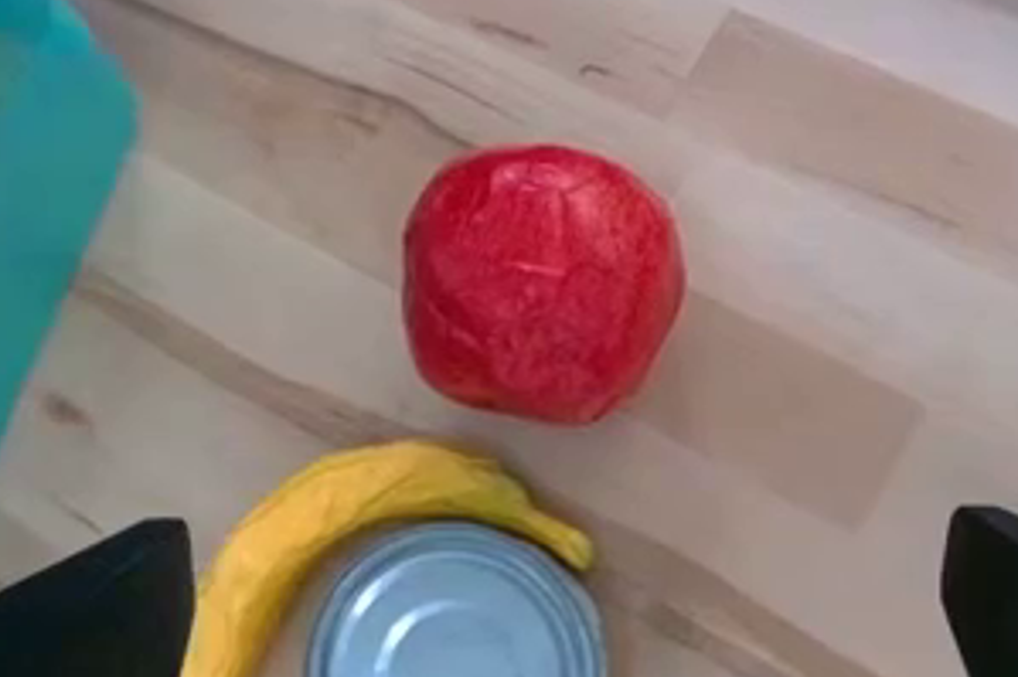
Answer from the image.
1. Taking the top-left corner as the origin, which would have the maximum y pixel coordinate, the red fruit near x=543, y=284 or the can near x=454, y=675?
The can.
2. Dragging the mouse pointer from the banana near x=260, y=600 to the red fruit near x=543, y=284 in this image, which way would it move, left or right?
Right.
3. After a quarter turn to the right, which edge would the banana near x=260, y=600 be closer to, the top or bottom?
Top.
